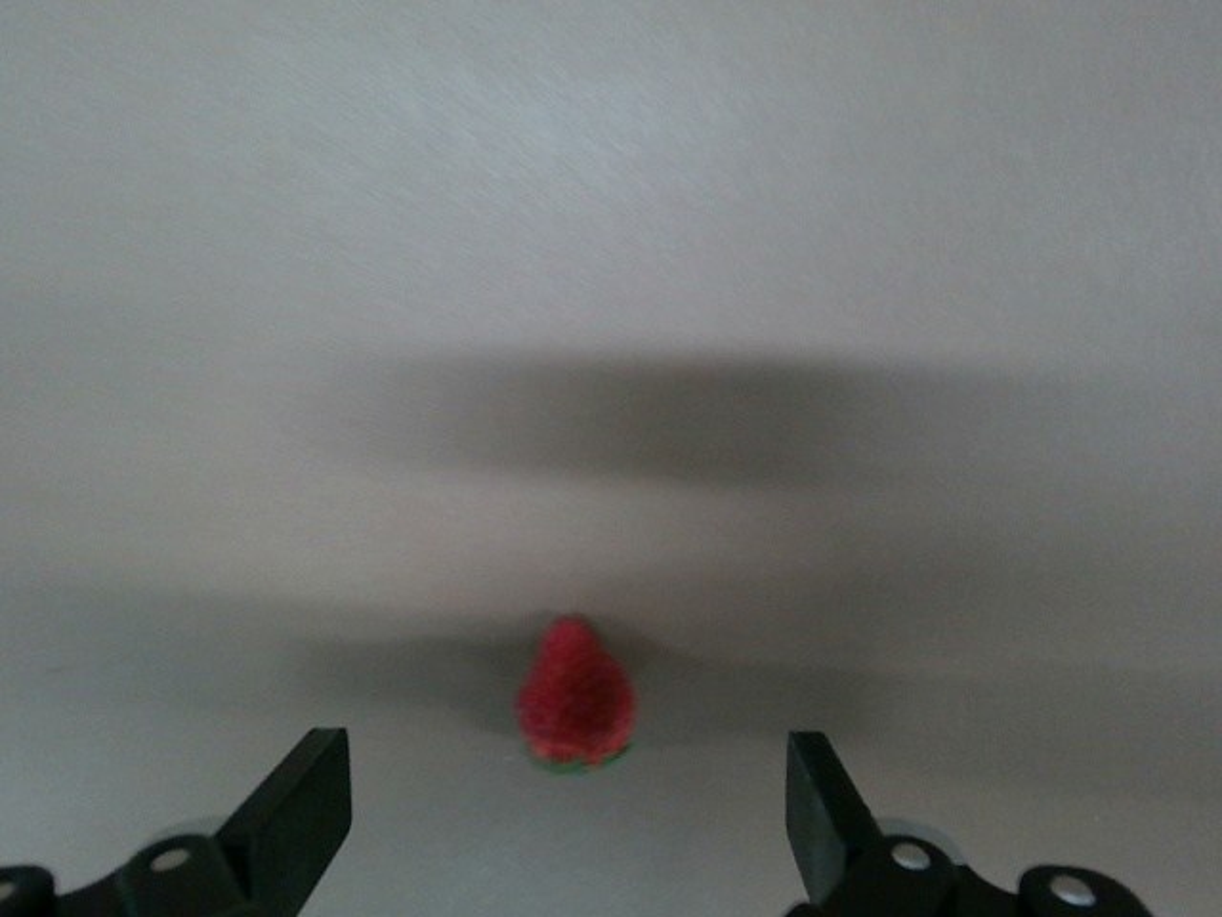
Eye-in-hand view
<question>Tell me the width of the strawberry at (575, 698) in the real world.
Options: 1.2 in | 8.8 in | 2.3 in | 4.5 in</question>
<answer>1.2 in</answer>
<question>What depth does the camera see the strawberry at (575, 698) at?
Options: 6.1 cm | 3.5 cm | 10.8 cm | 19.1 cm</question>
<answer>19.1 cm</answer>
